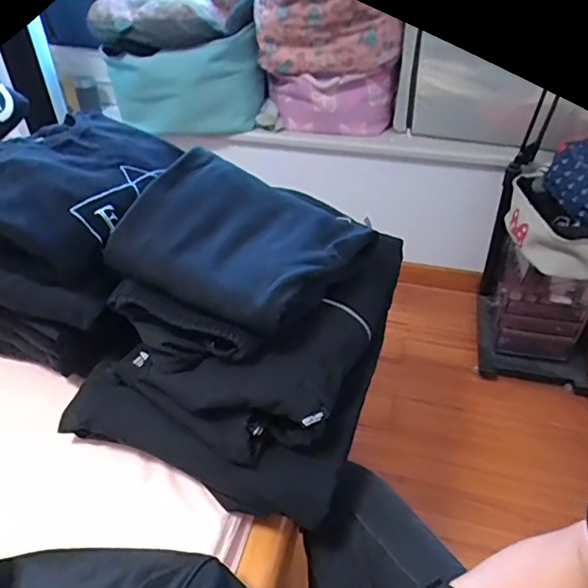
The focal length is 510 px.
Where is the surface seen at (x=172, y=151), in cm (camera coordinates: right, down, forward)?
(-19.3, -22.8, 82.0)

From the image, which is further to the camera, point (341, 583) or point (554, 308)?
point (554, 308)

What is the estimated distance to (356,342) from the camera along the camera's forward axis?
26.10 inches

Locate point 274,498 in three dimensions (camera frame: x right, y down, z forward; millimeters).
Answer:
(-22, 226, 567)

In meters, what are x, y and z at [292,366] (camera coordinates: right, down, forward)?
(-0.001, 0.083, 0.586)

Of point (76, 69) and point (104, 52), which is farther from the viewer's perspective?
point (76, 69)

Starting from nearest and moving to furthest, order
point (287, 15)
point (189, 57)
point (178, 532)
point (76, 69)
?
point (178, 532) < point (287, 15) < point (189, 57) < point (76, 69)

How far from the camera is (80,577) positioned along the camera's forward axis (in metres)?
0.471

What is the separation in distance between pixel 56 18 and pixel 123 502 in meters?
1.668

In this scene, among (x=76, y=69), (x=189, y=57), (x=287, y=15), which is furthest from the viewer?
(x=76, y=69)

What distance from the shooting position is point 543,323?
1393 millimetres

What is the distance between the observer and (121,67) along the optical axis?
148.3 cm

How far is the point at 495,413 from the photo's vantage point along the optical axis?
1.389m

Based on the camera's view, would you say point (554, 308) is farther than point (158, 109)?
No

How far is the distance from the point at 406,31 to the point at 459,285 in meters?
0.868

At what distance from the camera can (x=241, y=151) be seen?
1676 mm

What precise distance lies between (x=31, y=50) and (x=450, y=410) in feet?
4.980

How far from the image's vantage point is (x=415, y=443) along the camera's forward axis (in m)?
1.325

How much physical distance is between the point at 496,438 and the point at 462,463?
13.1 centimetres

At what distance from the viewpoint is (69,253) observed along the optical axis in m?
0.593

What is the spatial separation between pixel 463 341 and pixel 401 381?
30.5cm

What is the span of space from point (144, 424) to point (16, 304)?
220mm

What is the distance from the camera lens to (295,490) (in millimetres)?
567
